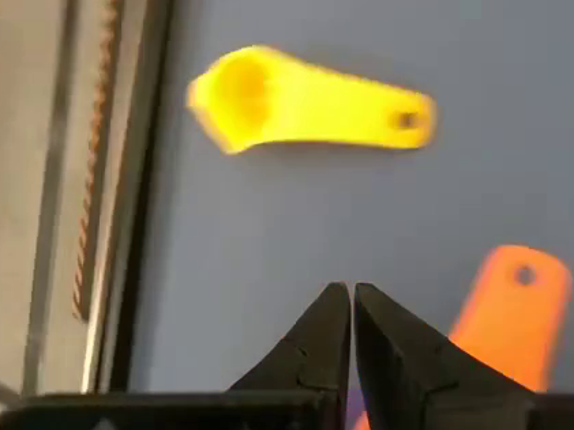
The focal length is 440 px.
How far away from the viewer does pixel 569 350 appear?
205 mm

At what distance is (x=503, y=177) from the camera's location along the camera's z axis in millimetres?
216

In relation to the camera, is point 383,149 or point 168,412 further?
point 383,149

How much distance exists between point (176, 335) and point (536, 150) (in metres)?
0.241

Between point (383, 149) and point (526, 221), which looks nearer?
point (526, 221)

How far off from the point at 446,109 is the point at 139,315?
236mm

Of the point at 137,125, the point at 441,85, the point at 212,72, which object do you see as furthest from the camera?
the point at 137,125

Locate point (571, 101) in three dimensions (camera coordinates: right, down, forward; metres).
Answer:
(0.136, -0.054, 0.203)

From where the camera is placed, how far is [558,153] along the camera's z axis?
0.206 meters

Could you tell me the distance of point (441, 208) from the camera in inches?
8.98

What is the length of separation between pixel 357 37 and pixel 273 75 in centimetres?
5.1

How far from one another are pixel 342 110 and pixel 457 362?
184 millimetres

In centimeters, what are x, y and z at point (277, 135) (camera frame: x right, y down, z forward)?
(-0.5, -4.4, 24.4)

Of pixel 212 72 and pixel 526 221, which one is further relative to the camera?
pixel 212 72

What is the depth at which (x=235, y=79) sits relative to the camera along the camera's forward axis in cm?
25.7

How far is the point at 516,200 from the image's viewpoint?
0.214m

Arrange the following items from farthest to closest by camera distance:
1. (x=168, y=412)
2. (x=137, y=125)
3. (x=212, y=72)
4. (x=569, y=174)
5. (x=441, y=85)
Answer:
(x=137, y=125) → (x=212, y=72) → (x=441, y=85) → (x=569, y=174) → (x=168, y=412)

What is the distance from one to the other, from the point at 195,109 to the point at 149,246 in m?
0.097

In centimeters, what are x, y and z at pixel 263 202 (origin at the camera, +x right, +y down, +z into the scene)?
(-1.4, -0.8, 26.9)

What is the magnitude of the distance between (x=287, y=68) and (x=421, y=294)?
142 millimetres

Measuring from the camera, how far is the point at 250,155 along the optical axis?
0.272 metres

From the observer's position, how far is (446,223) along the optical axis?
8.95 inches

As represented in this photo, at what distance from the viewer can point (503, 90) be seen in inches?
8.47
